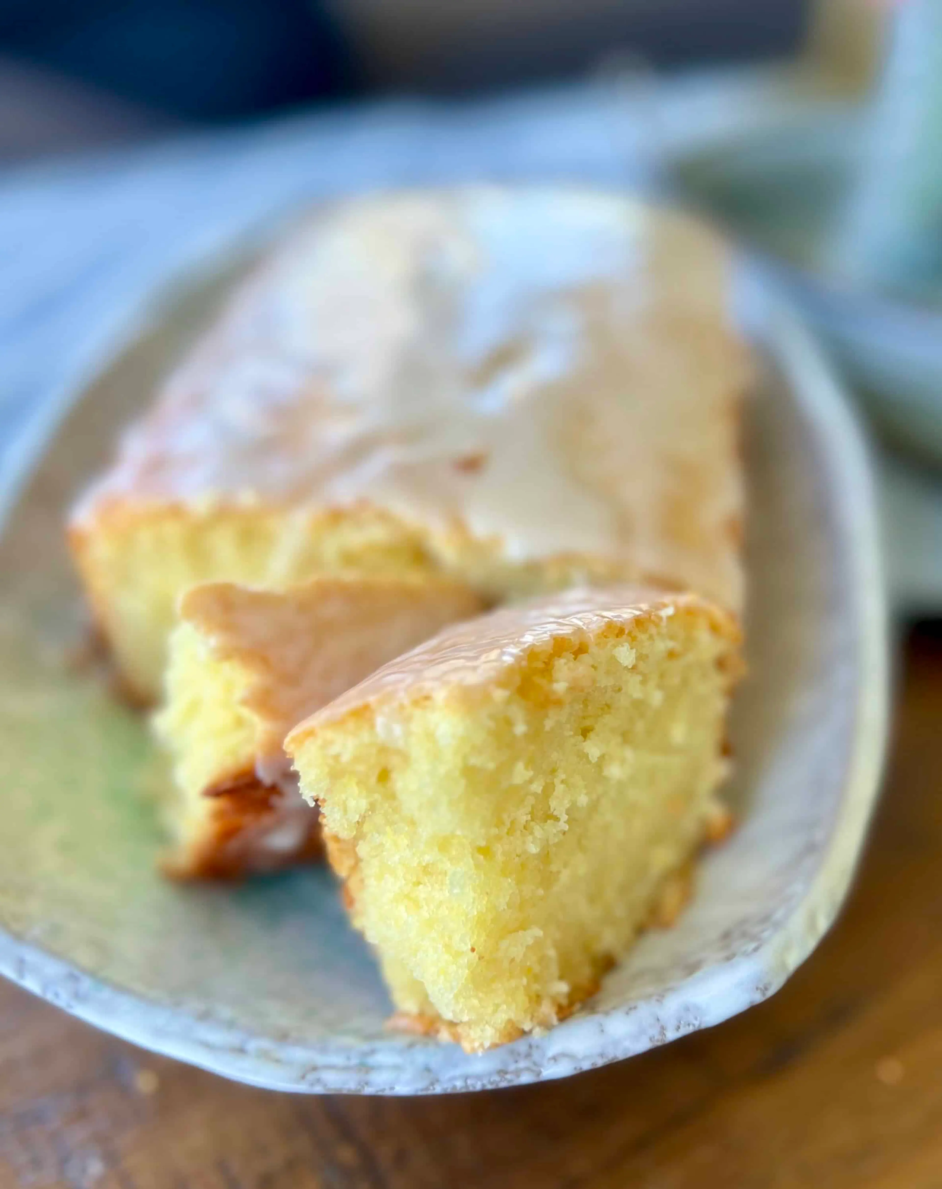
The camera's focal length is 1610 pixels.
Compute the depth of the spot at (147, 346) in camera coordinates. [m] Approx. 0.322 m.
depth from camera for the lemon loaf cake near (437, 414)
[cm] Approx. 26.5 cm.
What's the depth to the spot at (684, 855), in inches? Approx. 9.2 in.
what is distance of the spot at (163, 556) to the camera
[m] Approx. 0.256 m.
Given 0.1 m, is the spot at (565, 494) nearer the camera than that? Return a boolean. False
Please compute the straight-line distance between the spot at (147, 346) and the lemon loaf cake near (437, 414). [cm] Approx. 8.5 cm.
